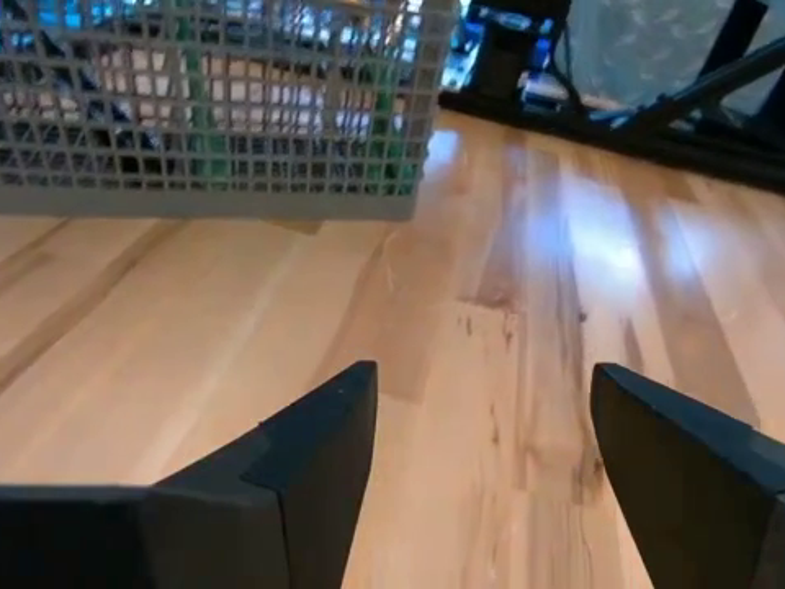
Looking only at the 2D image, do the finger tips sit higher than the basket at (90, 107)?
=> No.
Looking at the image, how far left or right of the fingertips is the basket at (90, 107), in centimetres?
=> Around 18.7 centimetres left.
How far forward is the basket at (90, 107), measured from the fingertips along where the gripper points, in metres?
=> 0.197 metres.
